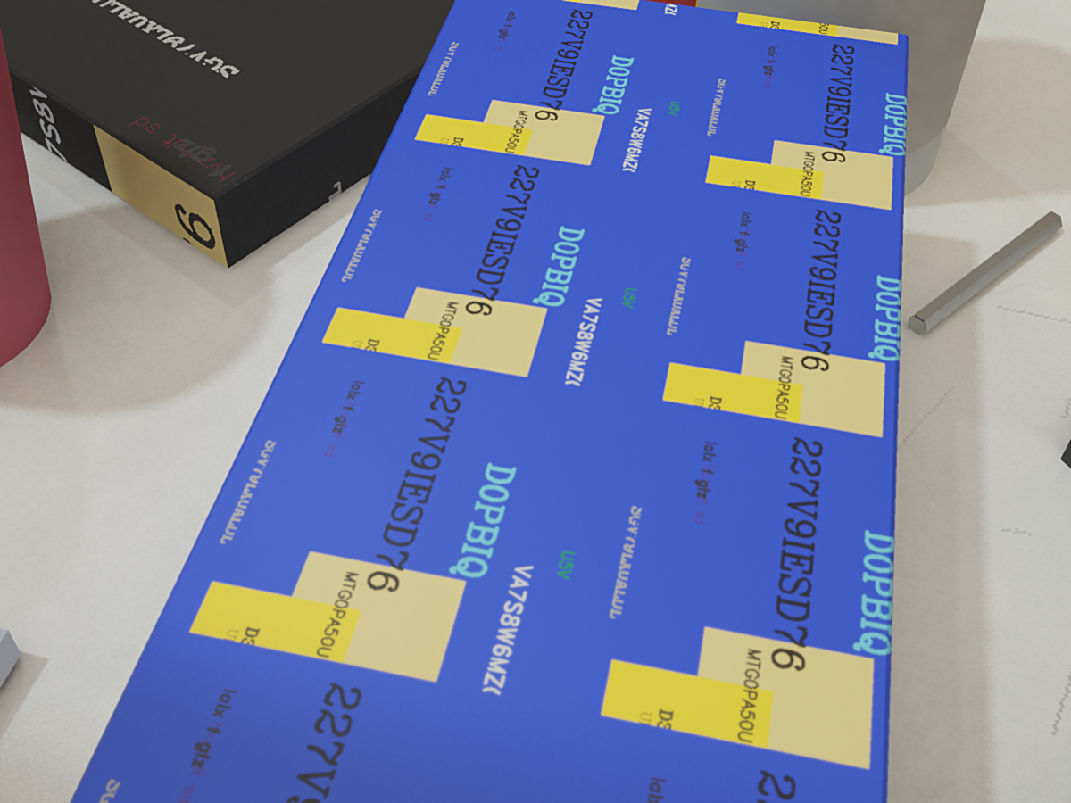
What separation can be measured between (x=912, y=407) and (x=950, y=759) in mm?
82

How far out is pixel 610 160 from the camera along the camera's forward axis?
23.2 cm

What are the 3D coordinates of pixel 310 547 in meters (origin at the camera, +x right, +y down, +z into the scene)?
(-0.031, 0.020, 0.173)

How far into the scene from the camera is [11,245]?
0.853 ft

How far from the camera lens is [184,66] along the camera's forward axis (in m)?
0.315

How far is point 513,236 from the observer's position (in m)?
0.217

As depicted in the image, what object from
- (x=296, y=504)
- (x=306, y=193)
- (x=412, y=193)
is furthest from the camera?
(x=306, y=193)

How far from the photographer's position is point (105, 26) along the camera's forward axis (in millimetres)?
326

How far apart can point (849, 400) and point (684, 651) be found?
5.2 cm

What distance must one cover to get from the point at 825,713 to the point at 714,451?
4.3 centimetres

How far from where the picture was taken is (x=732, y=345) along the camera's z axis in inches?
7.91

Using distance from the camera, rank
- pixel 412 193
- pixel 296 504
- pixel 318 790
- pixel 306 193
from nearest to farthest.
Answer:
pixel 318 790
pixel 296 504
pixel 412 193
pixel 306 193

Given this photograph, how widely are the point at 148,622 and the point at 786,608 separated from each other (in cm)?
12.3

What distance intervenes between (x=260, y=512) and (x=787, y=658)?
0.242 feet

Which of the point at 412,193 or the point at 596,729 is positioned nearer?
the point at 596,729

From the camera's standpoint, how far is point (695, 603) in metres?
0.169

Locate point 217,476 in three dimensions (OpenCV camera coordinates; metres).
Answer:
(-0.064, 0.015, 0.257)

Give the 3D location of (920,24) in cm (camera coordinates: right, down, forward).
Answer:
(8.4, -8.2, 27.9)

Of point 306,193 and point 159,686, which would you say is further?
point 306,193

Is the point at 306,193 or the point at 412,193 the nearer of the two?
the point at 412,193

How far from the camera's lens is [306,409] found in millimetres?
190

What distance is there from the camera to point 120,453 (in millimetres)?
260

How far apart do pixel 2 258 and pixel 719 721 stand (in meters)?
0.179
